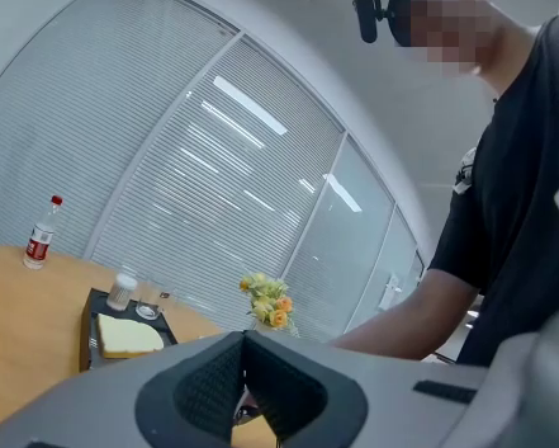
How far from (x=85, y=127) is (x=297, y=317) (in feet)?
6.013

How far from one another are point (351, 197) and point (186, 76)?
1513 mm

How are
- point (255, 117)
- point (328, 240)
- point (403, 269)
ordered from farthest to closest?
point (403, 269) > point (328, 240) > point (255, 117)

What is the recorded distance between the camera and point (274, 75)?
1.169 m

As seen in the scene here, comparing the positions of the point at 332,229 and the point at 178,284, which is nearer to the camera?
the point at 178,284

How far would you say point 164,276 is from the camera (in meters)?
0.858

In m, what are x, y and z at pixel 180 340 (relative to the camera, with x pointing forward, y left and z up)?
(0.491, 0.300, -0.375)

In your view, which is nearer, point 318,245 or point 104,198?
point 104,198

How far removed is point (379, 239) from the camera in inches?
78.73

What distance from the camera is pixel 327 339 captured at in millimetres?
1689

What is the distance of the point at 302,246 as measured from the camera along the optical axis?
137.4 cm

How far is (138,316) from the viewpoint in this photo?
36.0 cm

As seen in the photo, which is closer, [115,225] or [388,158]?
[115,225]

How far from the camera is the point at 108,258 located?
27.19 inches

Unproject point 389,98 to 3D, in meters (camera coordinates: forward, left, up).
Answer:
(1.927, -1.320, 1.425)

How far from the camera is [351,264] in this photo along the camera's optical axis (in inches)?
68.71

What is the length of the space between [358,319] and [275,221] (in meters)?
1.541

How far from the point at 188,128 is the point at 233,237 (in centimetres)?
65.9

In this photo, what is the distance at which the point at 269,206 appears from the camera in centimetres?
119.4

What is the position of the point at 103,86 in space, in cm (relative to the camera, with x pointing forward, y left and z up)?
(59.9, 85.2, 73.4)

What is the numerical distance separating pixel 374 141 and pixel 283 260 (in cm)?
157.3

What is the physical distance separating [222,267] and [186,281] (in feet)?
0.713

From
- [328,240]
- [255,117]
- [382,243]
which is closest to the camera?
[255,117]
